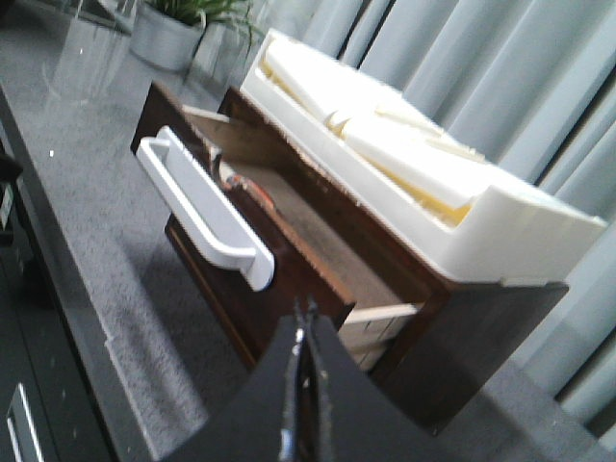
The point at (328, 150) is further than the point at (523, 209) by how much? Use cm. -> approximately 9 cm
From the camera, how far is the potted plant? Use cm. Answer 'n/a' if you can't see it. -> approximately 122 cm
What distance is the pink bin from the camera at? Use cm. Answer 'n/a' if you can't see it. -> n/a
